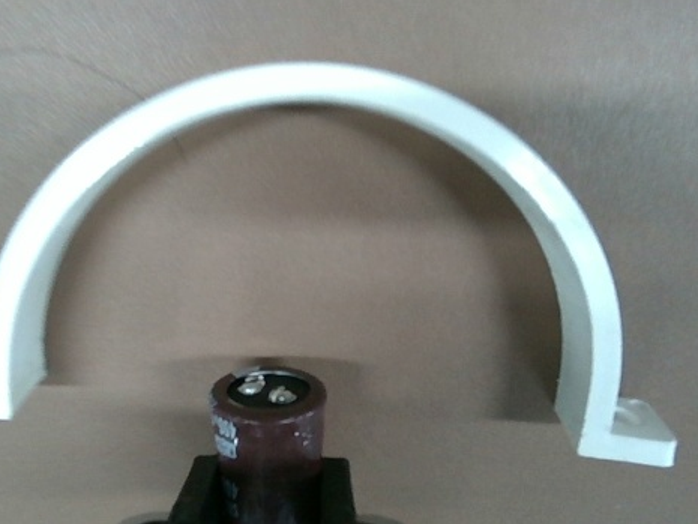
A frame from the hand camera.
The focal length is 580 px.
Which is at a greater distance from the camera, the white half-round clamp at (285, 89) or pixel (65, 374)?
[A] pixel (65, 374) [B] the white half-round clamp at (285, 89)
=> [A]
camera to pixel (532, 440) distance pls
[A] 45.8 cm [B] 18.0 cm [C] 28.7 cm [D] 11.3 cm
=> [B]
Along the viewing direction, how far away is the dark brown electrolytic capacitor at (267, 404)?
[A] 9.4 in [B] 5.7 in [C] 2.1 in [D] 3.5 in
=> [B]
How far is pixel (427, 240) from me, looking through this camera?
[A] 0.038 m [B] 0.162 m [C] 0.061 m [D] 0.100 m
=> [B]
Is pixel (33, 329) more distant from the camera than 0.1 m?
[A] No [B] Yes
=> [B]
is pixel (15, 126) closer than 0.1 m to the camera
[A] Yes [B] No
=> [B]
